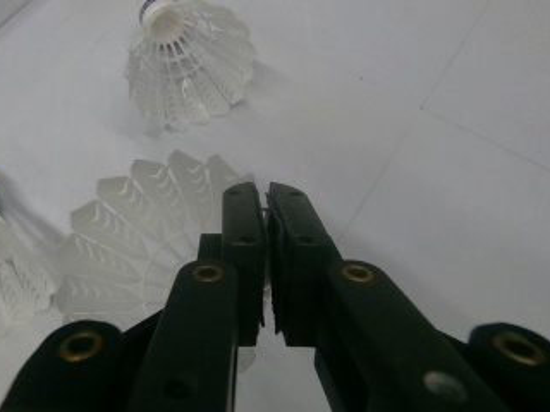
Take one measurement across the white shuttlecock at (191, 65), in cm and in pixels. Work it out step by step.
True size ≈ 6.4 cm
Endpoints: (130, 56), (252, 75)
Size in pixels = sqrt((252 - 130)^2 + (75 - 56)^2) = 123 px
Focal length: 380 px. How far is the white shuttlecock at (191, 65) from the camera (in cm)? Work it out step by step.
Depth = focal length * true size / size in pixels = 380 * 6.4 / 123 = 19.8 cm
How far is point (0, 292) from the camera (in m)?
0.174
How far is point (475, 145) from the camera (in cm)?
18.7
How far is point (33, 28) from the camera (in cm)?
23.4
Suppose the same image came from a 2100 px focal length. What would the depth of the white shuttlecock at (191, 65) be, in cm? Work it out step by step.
Depth = focal length * true size / size in pixels = 2100 * 6.4 / 123 = 109.3 cm
